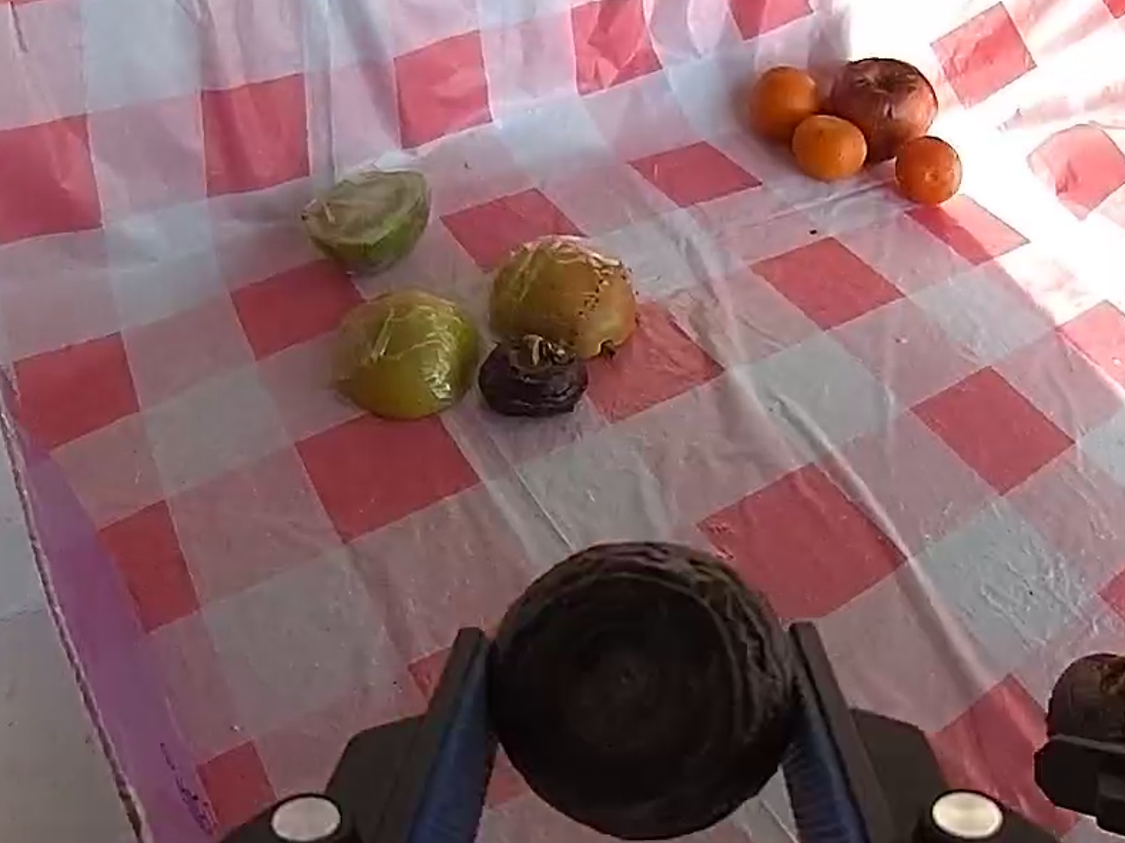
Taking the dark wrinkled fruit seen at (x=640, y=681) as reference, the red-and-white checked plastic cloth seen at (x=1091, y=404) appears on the right side in the photo.
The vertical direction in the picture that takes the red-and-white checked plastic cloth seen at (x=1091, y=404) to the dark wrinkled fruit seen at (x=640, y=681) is down.
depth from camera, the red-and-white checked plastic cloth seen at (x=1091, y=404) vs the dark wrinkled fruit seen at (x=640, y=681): farther
